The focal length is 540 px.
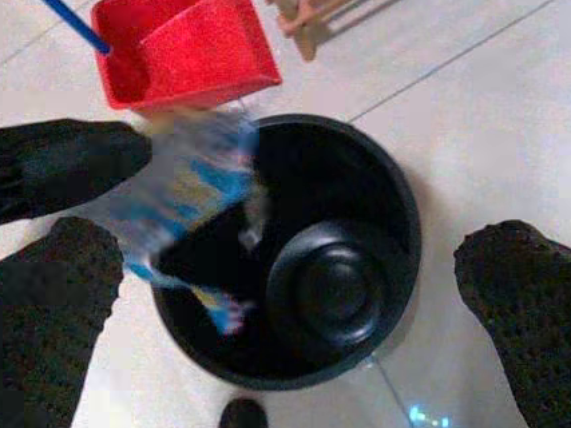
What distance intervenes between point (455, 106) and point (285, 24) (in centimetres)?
25.6

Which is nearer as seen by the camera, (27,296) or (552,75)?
(27,296)

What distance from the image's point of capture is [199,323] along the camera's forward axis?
56.9cm

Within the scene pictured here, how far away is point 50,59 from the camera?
3.348 ft

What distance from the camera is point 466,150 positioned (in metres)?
0.702

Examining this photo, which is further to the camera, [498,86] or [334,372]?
[498,86]

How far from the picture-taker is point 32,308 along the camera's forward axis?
0.075 m

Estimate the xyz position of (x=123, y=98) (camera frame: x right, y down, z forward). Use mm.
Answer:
(-255, -182, 834)

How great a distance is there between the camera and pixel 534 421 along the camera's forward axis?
3.42 inches

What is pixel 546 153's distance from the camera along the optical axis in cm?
66.9

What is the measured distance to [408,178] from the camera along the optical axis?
28.24 inches

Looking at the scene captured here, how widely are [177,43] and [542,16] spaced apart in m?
0.558

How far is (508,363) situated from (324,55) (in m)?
0.759

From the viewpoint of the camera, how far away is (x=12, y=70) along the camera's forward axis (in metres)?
1.054

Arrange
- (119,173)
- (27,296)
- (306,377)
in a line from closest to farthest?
(27,296) < (119,173) < (306,377)

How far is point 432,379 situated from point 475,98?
0.358 m

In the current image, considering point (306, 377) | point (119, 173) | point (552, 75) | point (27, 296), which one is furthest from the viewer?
point (552, 75)

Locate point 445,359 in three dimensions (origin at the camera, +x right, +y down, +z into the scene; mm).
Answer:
(183, 167, 642)

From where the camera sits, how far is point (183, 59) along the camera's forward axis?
2.938 feet

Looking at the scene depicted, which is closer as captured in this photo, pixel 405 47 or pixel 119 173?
pixel 119 173

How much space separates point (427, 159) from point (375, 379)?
0.284m

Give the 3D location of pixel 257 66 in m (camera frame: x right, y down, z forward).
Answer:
(-0.046, -0.232, 0.842)

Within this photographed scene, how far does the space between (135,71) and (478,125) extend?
0.547 meters
